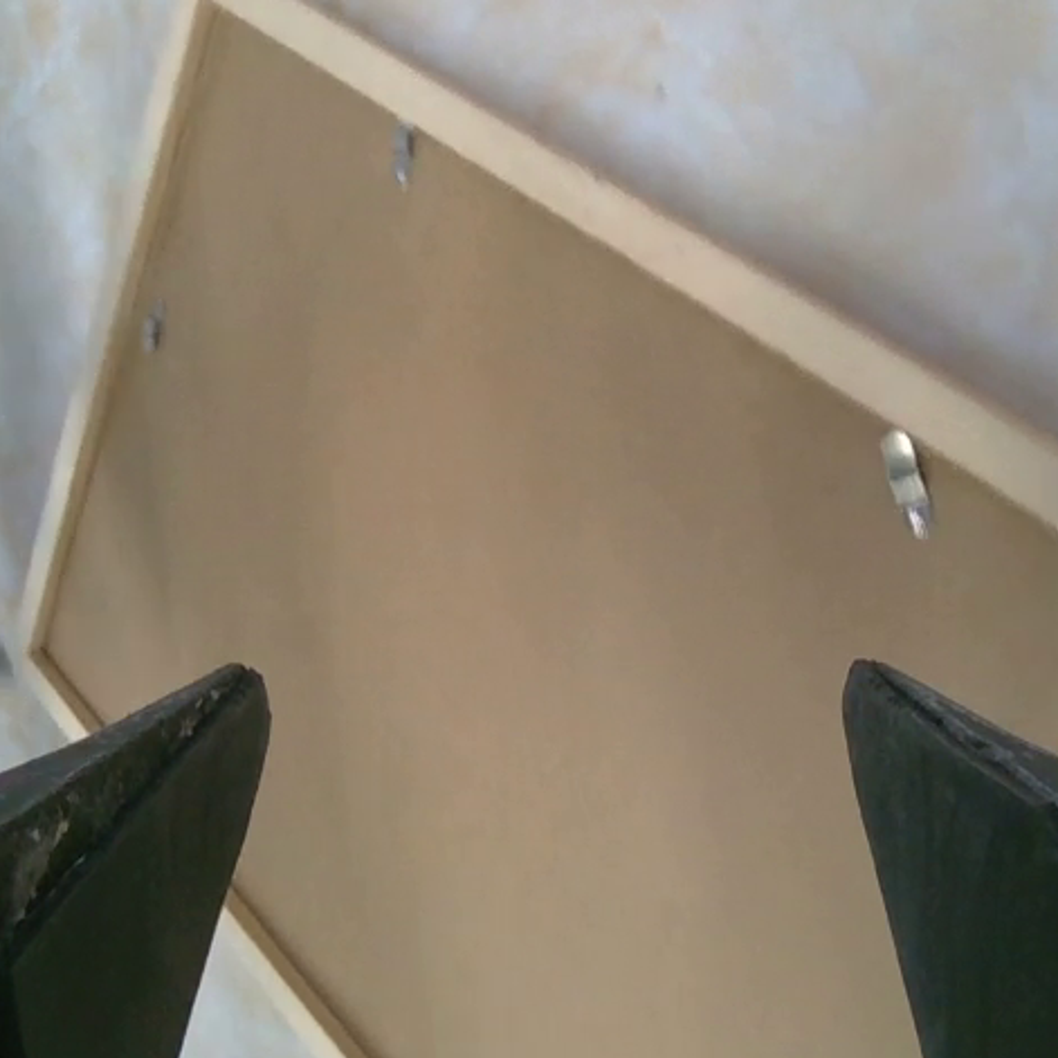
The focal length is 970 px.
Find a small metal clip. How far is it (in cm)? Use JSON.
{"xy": [899, 450], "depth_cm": 24.8}
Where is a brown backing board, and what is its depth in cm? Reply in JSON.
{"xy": [477, 493], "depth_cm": 32.5}
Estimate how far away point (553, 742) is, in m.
0.320
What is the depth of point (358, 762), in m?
0.372
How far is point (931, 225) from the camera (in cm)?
23.7
